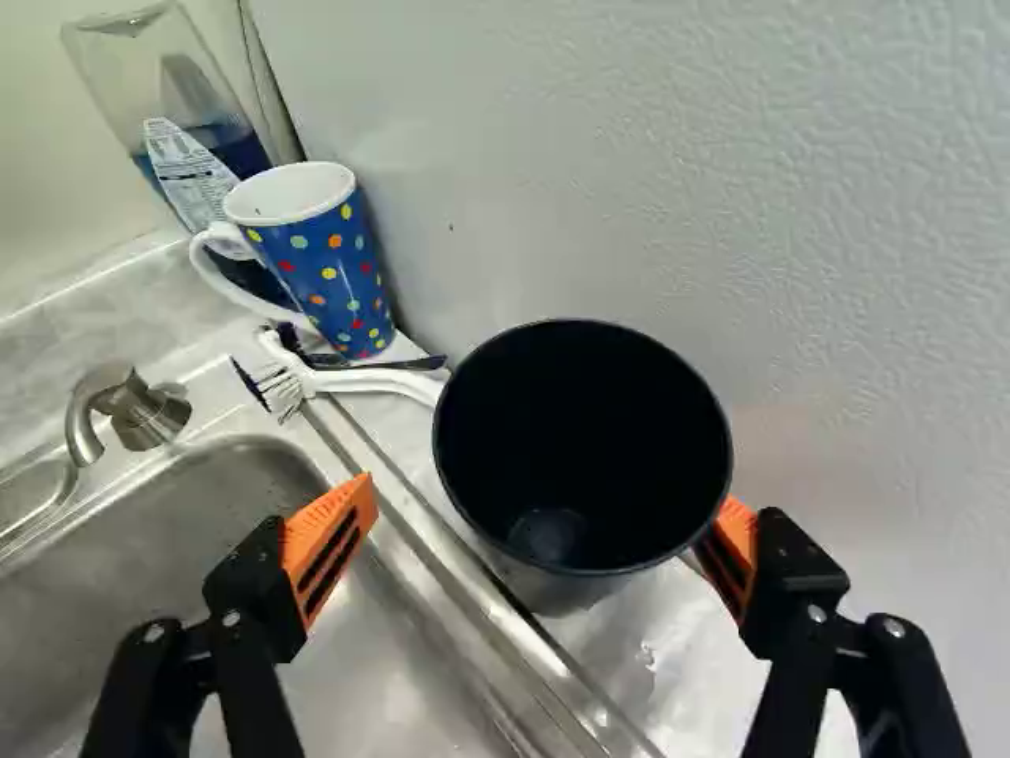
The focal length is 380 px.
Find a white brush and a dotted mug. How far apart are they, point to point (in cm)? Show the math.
White brush: at (281, 382), depth ≈ 29.4 cm
Dotted mug: at (295, 220), depth ≈ 24.1 cm
Difference across the image ≈ 11.2 cm
Depth difference = 29.4 − 24.1 = 5.3 cm
Total distance = √(difference across the image² + depth difference²) = √(11.2² + 5.3²) = 12.4 cm
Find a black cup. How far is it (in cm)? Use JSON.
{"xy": [584, 449], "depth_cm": 18.9}
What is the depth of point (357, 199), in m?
0.27
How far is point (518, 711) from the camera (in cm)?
20.3
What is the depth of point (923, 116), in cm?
7.4
